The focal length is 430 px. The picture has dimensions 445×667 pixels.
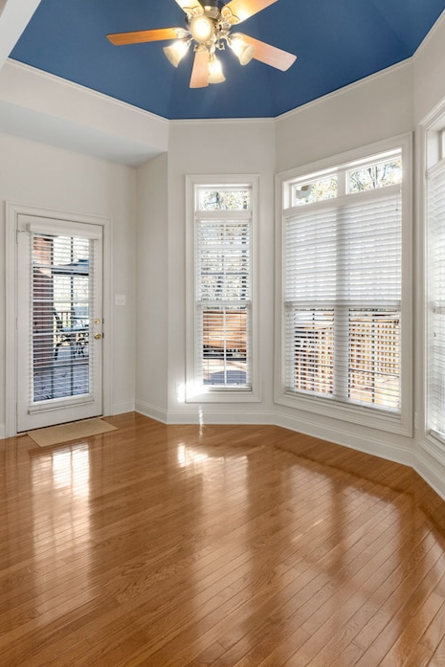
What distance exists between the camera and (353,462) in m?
3.67

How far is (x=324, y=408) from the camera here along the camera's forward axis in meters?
4.19

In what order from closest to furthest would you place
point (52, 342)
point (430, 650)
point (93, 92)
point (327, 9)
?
1. point (430, 650)
2. point (327, 9)
3. point (93, 92)
4. point (52, 342)

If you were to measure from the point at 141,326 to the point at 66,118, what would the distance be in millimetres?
2403

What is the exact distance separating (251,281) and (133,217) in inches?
69.6

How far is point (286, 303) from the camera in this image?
4.46m

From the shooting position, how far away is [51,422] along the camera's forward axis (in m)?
4.85

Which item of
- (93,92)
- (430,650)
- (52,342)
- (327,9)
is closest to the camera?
(430,650)

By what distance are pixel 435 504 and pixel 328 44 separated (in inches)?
146

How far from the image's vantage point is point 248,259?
4.58m

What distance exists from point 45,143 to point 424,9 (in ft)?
12.2

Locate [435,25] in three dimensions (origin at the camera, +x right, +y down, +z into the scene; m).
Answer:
(1.54, -2.22, 2.77)

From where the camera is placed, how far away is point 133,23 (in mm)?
3481

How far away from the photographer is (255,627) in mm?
1958

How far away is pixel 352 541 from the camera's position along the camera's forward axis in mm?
2559

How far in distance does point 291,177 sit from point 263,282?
1135 mm

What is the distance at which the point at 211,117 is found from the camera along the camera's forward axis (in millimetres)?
4403

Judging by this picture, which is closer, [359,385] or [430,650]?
[430,650]

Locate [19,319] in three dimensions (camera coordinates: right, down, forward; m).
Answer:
(-2.07, -0.17, 4.52)

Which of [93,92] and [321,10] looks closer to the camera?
[321,10]

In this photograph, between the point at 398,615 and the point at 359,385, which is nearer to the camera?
the point at 398,615

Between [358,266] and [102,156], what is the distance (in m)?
3.13

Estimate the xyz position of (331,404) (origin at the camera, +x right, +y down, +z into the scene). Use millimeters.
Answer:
(1057, 664, 4123)
